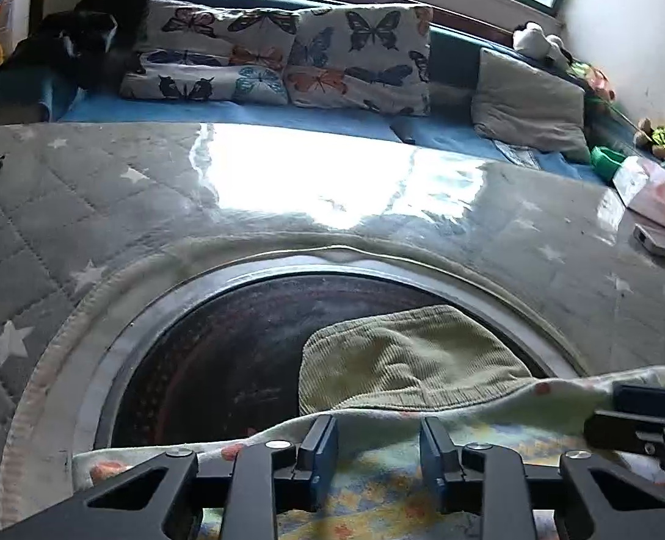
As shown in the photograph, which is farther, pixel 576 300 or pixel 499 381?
pixel 576 300

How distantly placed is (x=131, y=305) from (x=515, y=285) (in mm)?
243

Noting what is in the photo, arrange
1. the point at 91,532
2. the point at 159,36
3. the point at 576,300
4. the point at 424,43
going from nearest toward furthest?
1. the point at 91,532
2. the point at 576,300
3. the point at 159,36
4. the point at 424,43

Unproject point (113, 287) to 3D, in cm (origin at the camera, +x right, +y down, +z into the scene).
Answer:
(-11.9, 0.7, 22.6)

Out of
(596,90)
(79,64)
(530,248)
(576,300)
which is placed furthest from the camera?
(596,90)

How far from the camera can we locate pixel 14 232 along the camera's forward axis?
24.5 cm

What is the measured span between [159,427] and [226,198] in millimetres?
185

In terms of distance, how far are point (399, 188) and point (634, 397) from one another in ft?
0.83

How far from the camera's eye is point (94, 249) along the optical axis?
24.6cm

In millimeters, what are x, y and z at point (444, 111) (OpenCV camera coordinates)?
(476, -704, 1875)

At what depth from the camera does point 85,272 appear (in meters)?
0.23

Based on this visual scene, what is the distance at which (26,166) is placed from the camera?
31.2 cm

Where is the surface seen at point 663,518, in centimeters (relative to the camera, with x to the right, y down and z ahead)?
(5.4, 4.0, 5.2)

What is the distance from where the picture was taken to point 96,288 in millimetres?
222

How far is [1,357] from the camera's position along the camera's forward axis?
17.3 centimetres

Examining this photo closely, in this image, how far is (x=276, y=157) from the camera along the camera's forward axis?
384mm

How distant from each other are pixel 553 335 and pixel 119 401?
0.25 metres

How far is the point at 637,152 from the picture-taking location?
1.69 meters

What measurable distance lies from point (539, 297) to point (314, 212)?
16.9 centimetres

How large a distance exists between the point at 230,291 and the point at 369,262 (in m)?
0.09

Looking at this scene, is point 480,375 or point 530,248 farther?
point 530,248

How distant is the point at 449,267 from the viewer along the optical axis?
0.30m

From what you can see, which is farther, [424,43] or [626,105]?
[626,105]
